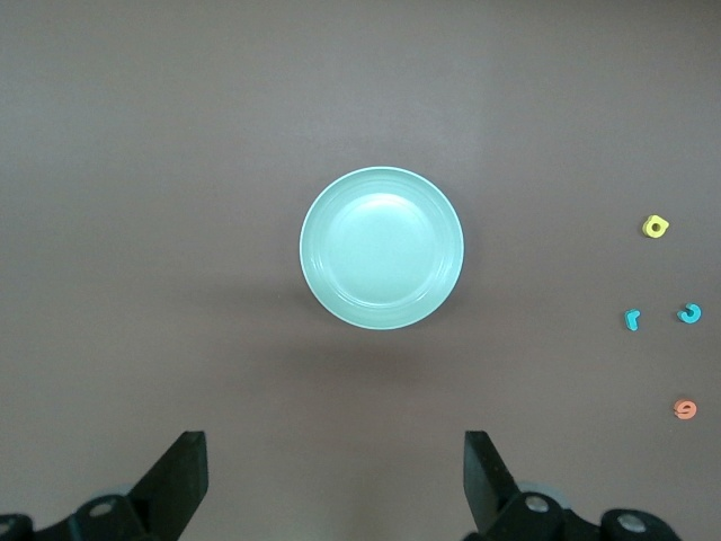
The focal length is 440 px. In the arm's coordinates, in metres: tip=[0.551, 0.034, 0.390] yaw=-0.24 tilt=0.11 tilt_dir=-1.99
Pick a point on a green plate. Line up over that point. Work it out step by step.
Green plate: at (381, 236)
Where the gripper would land: (361, 264)
Error right in the image ≈ 0.025 m
Error up in the image ≈ 0.035 m
Image right, in the arm's axes = (cos(yaw), sin(yaw)) = (cos(-0.24), sin(-0.24)) = (0.971, -0.238)
Image up, in the arm's axes = (-sin(yaw), cos(yaw)) = (0.238, 0.971)
Move = error right * image right + error up * image up = 0.025 * (0.971, -0.238) + 0.035 * (0.238, 0.971) = (0.033, 0.028) m
Goal = tip + move = (0.551, 0.034) + (0.033, 0.028) = (0.584, 0.062) m
Length of the move = sqrt(0.033^2 + 0.028^2) = 0.043 m
Lined up before moving (within 0.02 m)? 0.043 >= 0.02, so no
